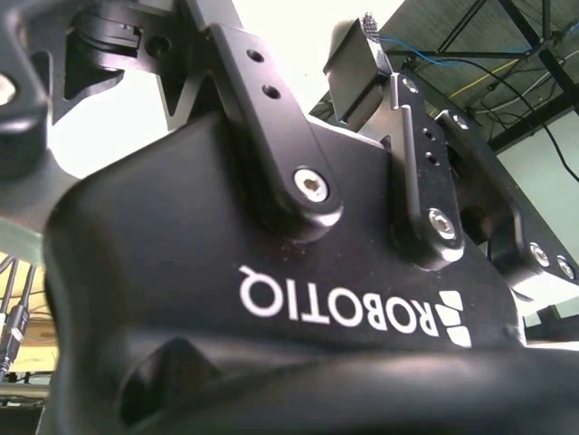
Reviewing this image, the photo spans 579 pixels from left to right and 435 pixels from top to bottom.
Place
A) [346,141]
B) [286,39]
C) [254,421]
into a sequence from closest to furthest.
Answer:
1. [254,421]
2. [346,141]
3. [286,39]

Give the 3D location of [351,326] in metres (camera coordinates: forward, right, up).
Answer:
(0.071, 0.013, -0.022)

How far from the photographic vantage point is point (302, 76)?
14.34 inches

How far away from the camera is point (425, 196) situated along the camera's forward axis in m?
0.095

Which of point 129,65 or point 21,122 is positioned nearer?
point 21,122

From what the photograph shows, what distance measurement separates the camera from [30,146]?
6.9 cm

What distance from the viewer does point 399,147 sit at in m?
0.110

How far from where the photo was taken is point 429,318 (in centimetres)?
8.2

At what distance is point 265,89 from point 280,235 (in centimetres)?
4.0

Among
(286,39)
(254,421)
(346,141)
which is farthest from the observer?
(286,39)

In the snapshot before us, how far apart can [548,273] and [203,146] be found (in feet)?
0.351

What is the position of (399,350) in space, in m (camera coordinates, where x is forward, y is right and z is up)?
(0.073, 0.023, -0.027)

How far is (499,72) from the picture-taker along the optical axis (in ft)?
4.704

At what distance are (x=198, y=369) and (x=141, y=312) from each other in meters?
0.012

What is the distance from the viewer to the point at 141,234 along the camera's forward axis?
6.3 centimetres

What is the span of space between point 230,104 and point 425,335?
0.070 m

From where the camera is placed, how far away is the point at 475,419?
0.060 meters

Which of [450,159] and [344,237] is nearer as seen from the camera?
[344,237]

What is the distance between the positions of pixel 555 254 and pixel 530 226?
1.1 centimetres

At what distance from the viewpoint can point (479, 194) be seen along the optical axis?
129 millimetres

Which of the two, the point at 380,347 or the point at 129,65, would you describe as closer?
the point at 380,347

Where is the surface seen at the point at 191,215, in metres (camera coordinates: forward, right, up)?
(0.069, -0.019, 0.000)

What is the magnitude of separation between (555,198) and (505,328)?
1817mm
